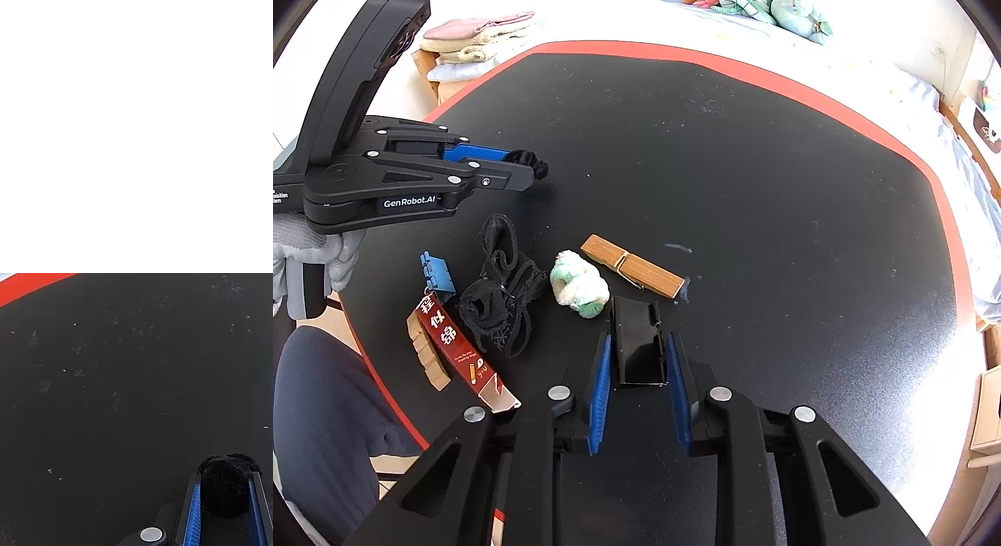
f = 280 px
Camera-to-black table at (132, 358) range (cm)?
18.8
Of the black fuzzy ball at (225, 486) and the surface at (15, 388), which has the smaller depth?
black fuzzy ball at (225, 486)
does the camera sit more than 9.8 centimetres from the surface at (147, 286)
yep
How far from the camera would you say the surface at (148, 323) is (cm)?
20.5
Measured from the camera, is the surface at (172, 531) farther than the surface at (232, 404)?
nope
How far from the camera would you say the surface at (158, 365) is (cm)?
18.0
